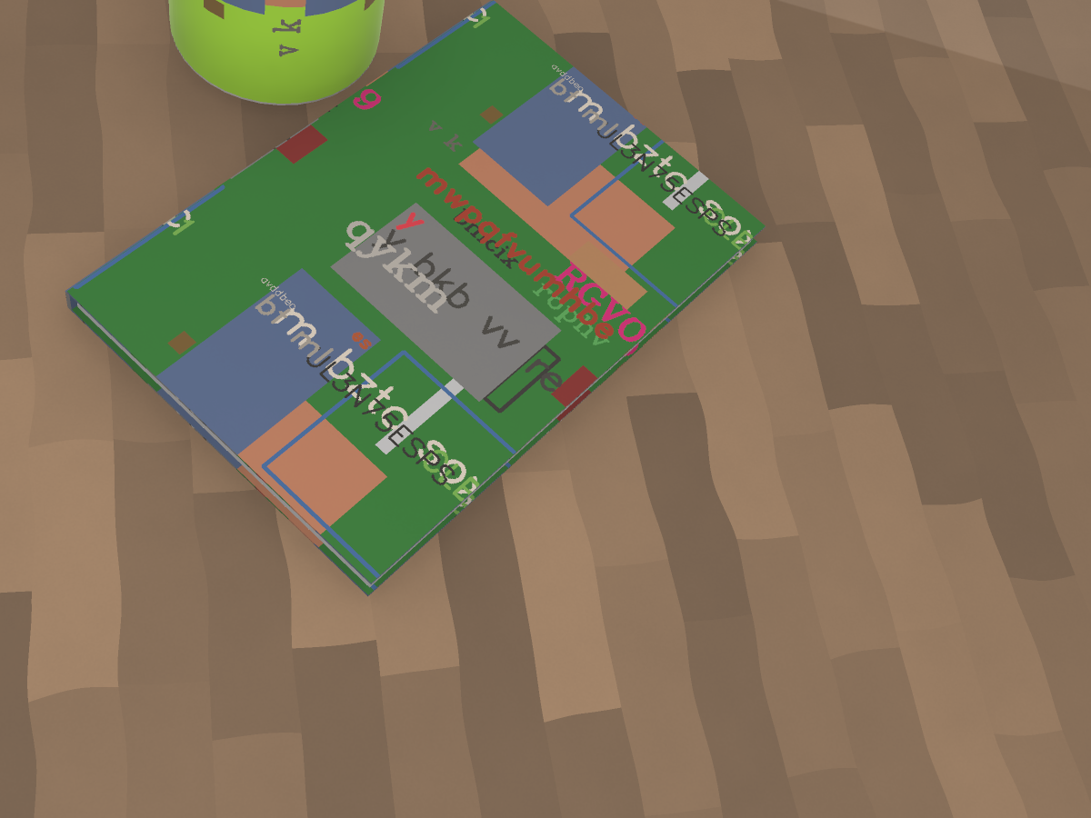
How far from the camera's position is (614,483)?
18.64 inches

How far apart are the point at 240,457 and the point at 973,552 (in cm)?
23.9

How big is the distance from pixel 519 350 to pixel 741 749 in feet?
0.468

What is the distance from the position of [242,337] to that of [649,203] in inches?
5.94

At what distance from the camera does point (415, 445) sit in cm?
45.4

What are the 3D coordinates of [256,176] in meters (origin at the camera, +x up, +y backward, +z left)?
(0.077, -0.490, 0.096)

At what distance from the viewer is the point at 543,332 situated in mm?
483

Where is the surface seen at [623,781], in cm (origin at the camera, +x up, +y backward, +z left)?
(-10.8, -42.8, -2.2)

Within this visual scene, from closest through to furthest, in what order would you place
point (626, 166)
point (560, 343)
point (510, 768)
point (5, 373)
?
point (510, 768), point (5, 373), point (560, 343), point (626, 166)

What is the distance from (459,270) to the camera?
1.602ft

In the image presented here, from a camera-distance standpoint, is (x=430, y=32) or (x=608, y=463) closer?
(x=608, y=463)

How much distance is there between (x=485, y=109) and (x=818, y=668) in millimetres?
224

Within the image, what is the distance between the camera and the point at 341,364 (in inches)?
18.22

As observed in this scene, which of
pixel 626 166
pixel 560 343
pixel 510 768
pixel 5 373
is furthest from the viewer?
pixel 626 166

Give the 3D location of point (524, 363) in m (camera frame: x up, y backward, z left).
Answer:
(0.015, -0.476, 0.007)

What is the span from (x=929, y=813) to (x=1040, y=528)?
0.364 feet

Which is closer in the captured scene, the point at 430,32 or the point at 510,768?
the point at 510,768

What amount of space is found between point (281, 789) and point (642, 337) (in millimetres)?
185

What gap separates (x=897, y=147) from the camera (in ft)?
1.860

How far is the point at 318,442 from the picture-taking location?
44.9 centimetres

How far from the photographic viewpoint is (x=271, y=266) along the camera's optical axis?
1.558 ft

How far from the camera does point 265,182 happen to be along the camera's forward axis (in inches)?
19.29
